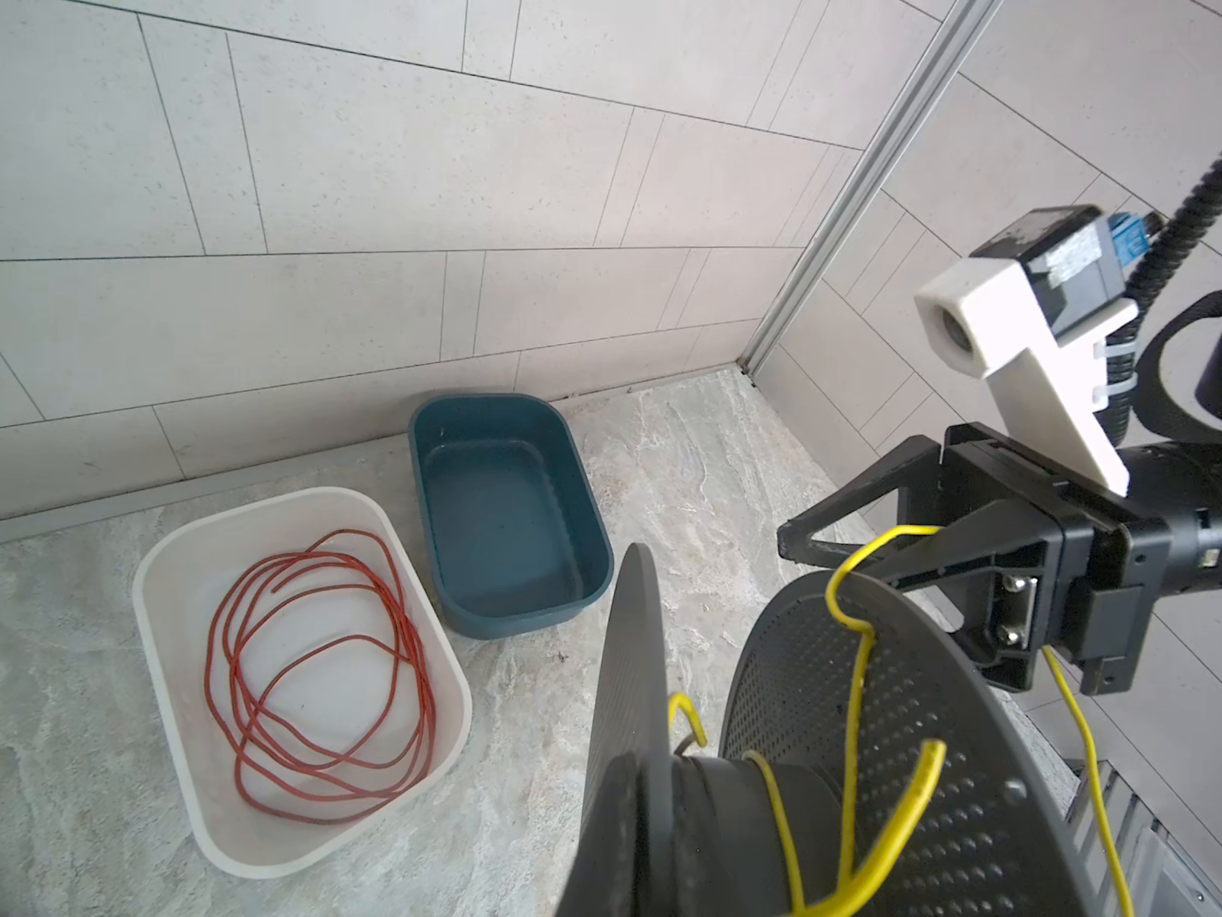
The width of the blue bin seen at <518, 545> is 168 mm.
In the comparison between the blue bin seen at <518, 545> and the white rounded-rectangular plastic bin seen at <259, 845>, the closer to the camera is the white rounded-rectangular plastic bin.
